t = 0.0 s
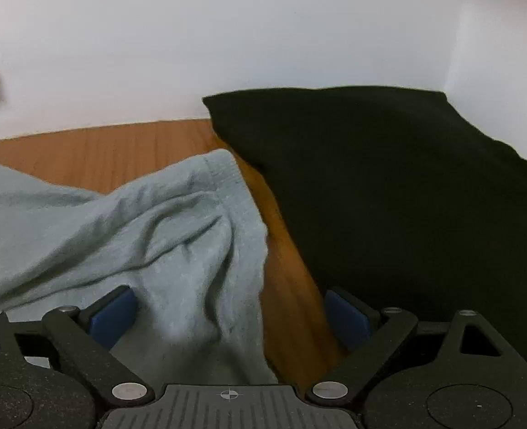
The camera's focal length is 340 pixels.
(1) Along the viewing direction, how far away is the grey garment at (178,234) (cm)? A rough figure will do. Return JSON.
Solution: {"estimate_cm": 18}
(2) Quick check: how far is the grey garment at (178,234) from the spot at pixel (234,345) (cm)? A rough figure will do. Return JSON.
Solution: {"estimate_cm": 7}
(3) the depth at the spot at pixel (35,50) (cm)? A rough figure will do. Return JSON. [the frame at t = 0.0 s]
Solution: {"estimate_cm": 26}
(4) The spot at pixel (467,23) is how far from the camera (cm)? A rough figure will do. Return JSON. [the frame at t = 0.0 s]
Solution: {"estimate_cm": 39}
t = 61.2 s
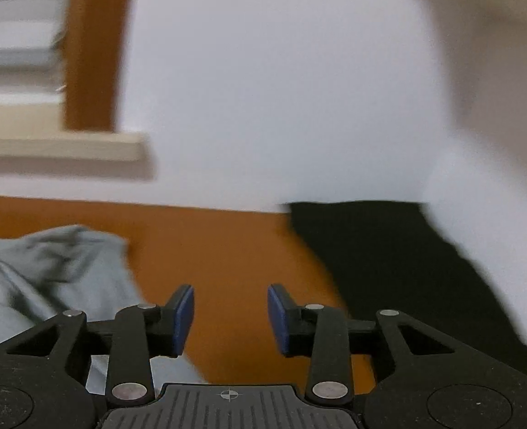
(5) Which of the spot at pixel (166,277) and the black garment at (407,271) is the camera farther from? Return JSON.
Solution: {"estimate": "black garment at (407,271)"}
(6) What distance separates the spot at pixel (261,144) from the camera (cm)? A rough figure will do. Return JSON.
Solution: {"estimate_cm": 49}
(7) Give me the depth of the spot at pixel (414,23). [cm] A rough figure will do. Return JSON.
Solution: {"estimate_cm": 45}
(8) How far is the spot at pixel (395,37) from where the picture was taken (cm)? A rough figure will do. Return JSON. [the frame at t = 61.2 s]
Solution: {"estimate_cm": 46}
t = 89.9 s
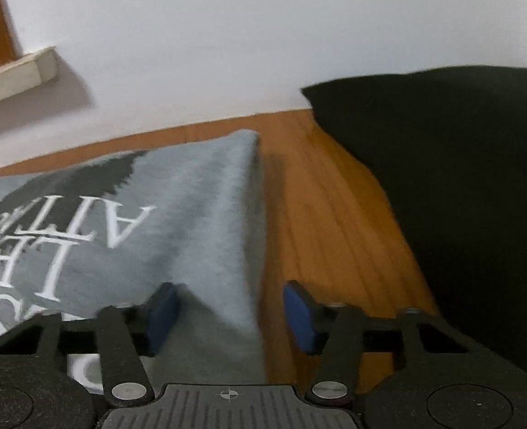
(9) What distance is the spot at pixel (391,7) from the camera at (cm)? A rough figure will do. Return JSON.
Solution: {"estimate_cm": 31}
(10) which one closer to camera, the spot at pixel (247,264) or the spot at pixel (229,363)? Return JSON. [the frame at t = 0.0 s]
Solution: {"estimate": "spot at pixel (229,363)"}
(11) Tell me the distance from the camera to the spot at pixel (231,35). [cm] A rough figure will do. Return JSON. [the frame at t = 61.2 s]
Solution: {"estimate_cm": 38}
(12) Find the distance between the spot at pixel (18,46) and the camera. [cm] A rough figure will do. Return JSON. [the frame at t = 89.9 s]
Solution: {"estimate_cm": 24}
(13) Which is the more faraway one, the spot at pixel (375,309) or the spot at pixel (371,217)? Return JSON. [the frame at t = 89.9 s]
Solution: {"estimate": "spot at pixel (371,217)"}
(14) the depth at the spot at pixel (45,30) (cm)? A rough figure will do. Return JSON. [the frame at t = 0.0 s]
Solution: {"estimate_cm": 25}
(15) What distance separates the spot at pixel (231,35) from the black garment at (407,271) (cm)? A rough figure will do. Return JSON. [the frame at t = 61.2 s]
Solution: {"estimate_cm": 42}
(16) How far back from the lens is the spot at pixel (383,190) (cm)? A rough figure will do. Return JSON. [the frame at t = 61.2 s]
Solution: {"estimate_cm": 61}
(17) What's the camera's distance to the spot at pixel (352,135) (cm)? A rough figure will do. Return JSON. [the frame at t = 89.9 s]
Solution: {"estimate_cm": 25}
